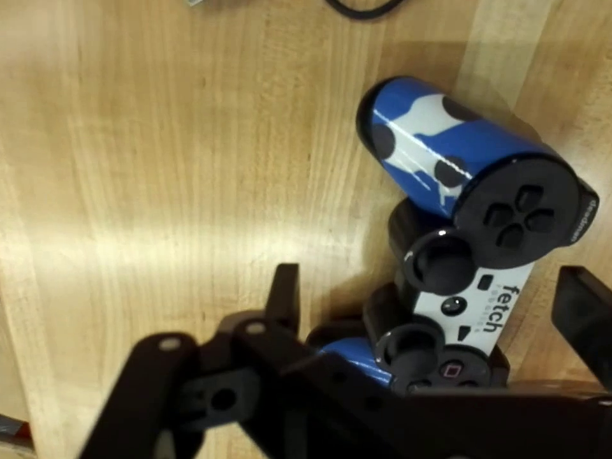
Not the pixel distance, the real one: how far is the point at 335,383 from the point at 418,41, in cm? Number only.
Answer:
14.4
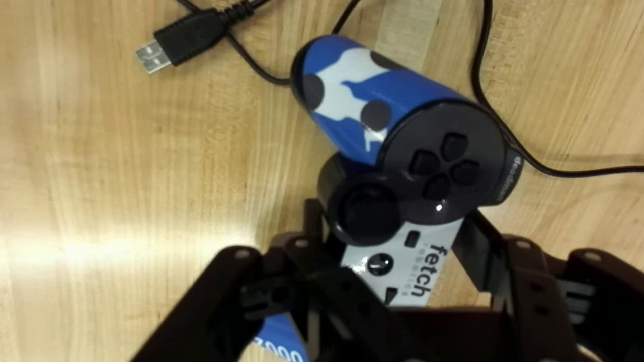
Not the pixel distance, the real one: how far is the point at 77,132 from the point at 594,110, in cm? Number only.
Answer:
27.8
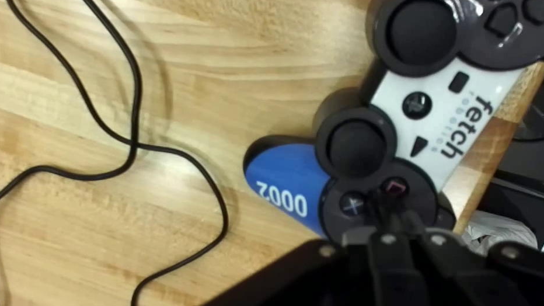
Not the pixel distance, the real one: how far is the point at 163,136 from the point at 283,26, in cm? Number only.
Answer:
8.7
